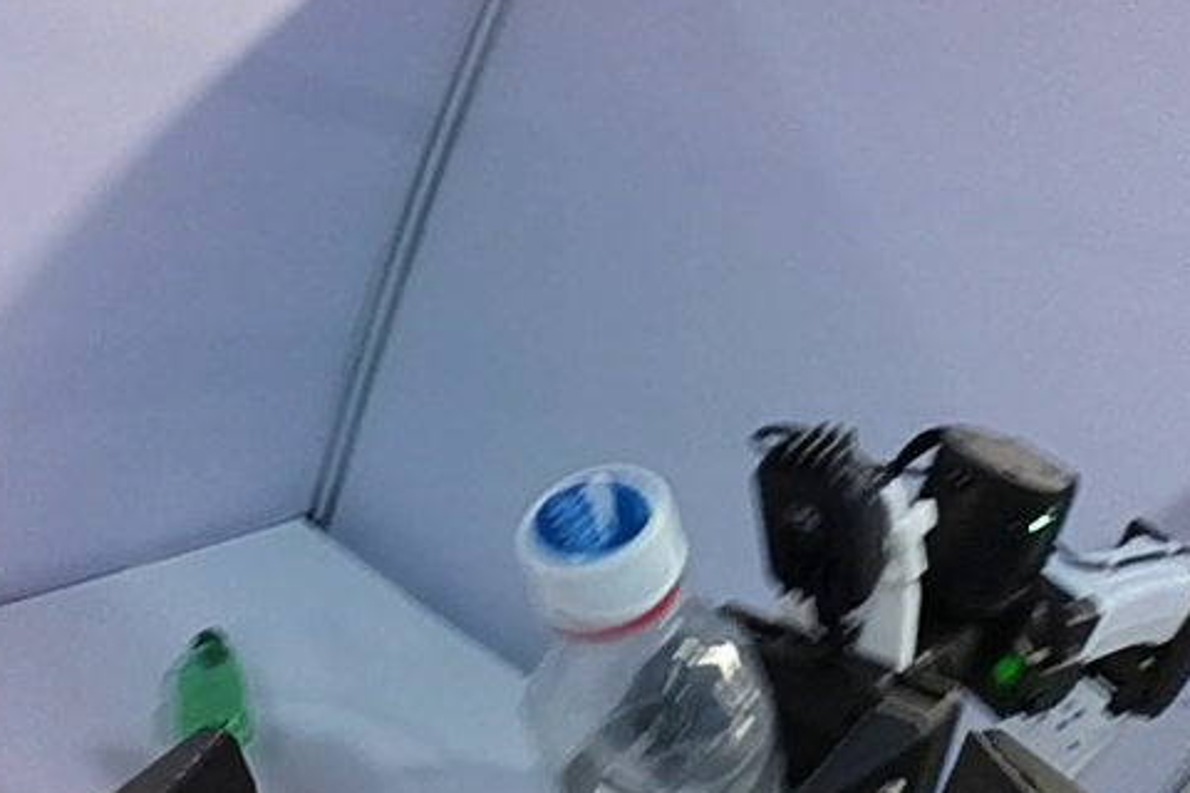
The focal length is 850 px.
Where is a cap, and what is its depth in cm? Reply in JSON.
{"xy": [598, 543], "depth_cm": 15.8}
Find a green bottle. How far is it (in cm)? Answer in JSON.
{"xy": [214, 692], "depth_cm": 59.3}
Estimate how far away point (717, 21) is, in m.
0.801
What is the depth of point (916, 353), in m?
0.740
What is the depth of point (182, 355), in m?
0.729
